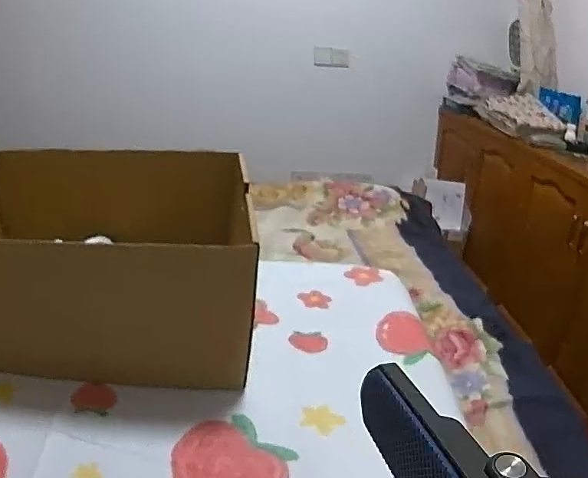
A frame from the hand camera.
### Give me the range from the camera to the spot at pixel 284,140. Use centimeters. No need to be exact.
226 centimeters

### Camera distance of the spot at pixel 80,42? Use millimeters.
1900 millimeters

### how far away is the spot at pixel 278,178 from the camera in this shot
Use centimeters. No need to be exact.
234 centimeters

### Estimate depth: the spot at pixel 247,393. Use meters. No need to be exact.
0.34 meters

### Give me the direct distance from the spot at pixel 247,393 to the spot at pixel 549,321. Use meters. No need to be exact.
1.45 meters

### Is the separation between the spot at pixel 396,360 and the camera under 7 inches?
no

